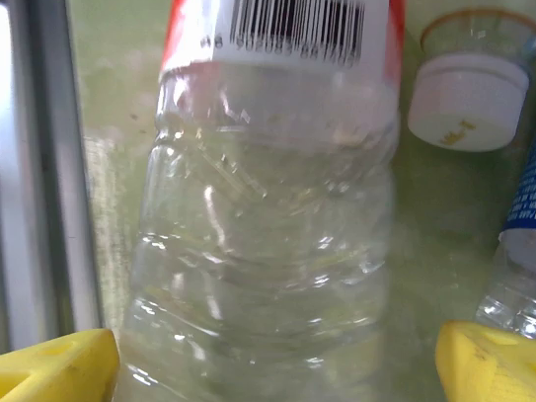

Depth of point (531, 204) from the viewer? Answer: roughly 11 centimetres
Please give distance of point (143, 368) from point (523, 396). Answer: roughly 11 centimetres
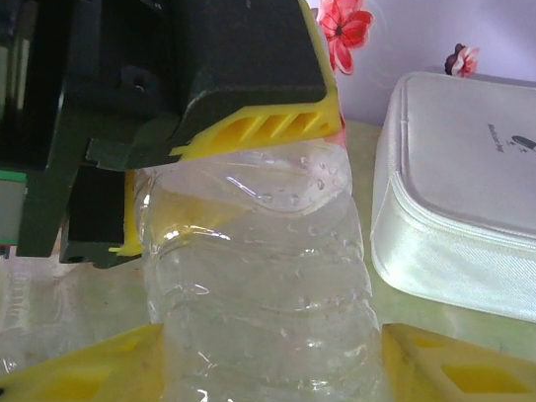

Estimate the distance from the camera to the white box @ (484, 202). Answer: roughly 28 centimetres
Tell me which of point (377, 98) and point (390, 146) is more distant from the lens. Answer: point (377, 98)
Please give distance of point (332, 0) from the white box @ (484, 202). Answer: roughly 32 centimetres
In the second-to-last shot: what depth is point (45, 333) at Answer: roughly 13 centimetres
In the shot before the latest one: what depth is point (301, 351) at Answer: roughly 13 centimetres
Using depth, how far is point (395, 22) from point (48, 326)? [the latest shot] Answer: roughly 48 centimetres
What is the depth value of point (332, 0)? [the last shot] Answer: roughly 47 centimetres
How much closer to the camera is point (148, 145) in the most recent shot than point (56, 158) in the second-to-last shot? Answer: 6 centimetres
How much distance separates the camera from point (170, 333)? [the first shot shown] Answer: roughly 13 centimetres
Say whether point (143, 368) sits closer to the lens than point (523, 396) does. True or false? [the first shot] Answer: false
